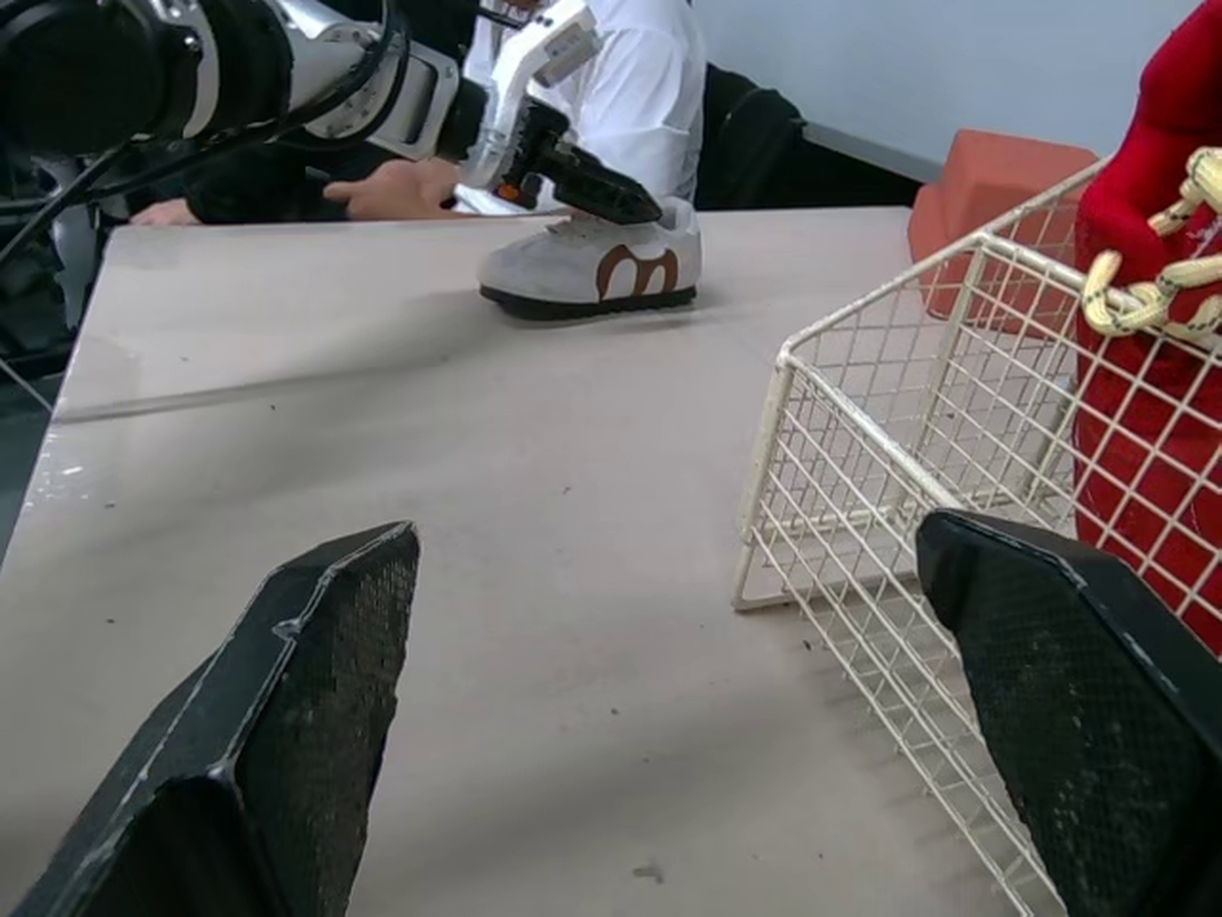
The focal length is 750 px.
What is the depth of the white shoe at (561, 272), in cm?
48.9
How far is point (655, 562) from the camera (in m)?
0.298
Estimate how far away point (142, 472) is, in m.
0.319
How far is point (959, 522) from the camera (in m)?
0.091
